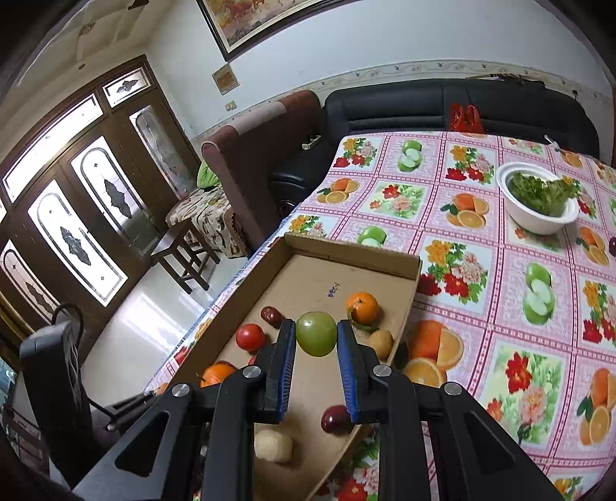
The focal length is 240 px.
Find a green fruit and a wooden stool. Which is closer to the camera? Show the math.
Green fruit: pixel (315, 327), depth ≈ 11.5 cm
Wooden stool: pixel (169, 246), depth ≈ 144.9 cm
Compare the depths: 11.5 < 144.9
Answer: green fruit
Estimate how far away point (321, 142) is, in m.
1.459
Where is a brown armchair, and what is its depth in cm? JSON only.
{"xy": [242, 152], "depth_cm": 117.5}
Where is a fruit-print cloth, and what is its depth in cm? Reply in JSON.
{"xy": [512, 340], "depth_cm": 17.1}
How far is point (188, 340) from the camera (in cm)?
31.1
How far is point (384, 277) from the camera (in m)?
0.283
